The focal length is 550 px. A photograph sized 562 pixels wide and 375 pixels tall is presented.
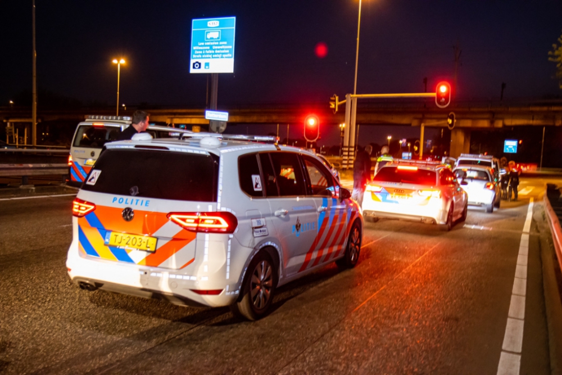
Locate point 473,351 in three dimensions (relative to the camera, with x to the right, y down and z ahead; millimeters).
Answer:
(1706, 1455, 4844)

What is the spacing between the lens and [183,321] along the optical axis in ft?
17.0

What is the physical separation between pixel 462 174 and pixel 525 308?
1220 centimetres

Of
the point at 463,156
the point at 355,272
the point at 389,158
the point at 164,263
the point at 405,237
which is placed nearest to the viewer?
the point at 164,263

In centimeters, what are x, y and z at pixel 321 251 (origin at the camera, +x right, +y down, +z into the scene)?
(49, 77, 665)

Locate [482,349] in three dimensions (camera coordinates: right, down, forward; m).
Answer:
(1.81, 1.46, 4.90)

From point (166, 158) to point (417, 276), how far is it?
4.43 metres

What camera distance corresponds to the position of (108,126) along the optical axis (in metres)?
14.6

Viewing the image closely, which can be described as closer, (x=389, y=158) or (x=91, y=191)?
(x=91, y=191)

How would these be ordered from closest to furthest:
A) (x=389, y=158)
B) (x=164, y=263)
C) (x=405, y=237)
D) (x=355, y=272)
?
(x=164, y=263), (x=355, y=272), (x=405, y=237), (x=389, y=158)

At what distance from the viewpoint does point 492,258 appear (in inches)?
376

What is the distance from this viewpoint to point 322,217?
6.56m

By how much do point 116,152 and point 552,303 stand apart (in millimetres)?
5327

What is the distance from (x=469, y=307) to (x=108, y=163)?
429 centimetres

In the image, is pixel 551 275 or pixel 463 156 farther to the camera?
pixel 463 156

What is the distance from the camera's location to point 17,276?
6.43 metres

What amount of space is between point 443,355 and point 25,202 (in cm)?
1171

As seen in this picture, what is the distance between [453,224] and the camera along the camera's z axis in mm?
13508

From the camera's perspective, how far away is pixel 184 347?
14.8ft

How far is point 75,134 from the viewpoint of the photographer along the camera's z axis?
1524cm

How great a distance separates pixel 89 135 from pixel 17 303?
10228mm

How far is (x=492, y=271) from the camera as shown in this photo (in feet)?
27.6

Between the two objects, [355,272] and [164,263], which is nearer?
[164,263]
